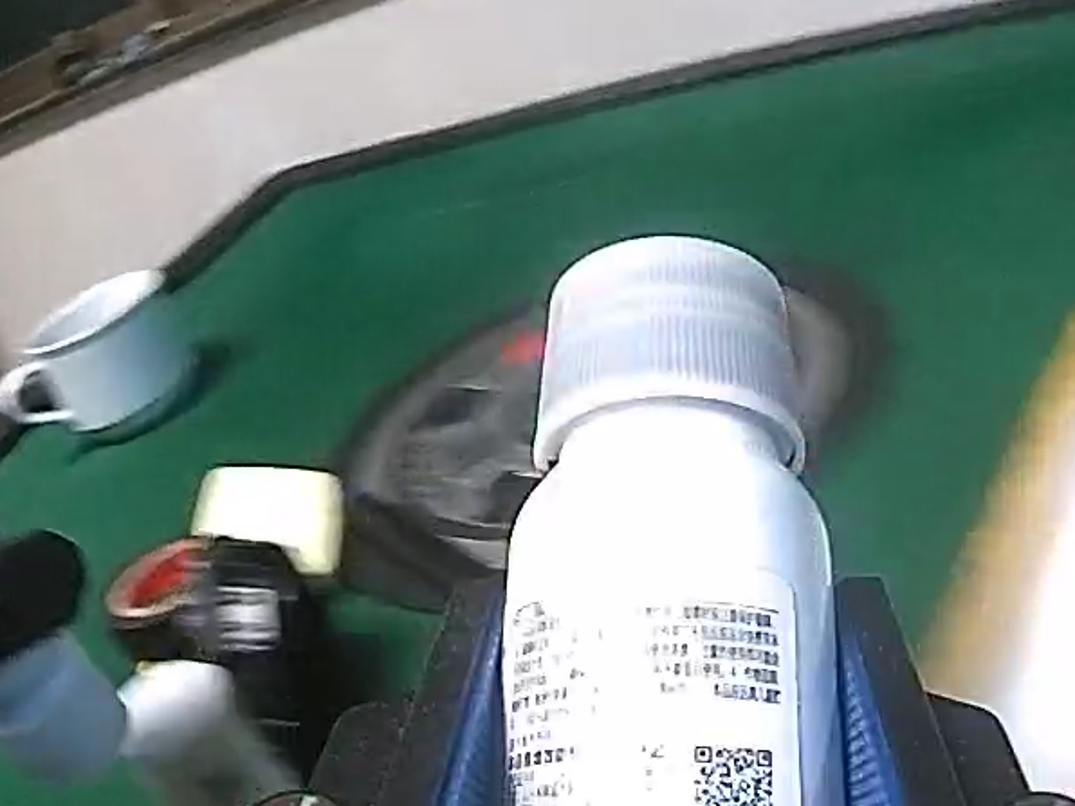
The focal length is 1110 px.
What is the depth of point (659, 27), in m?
1.44
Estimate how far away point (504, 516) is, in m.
0.37
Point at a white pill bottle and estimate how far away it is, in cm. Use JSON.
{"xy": [670, 592], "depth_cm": 9.7}
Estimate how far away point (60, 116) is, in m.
1.66
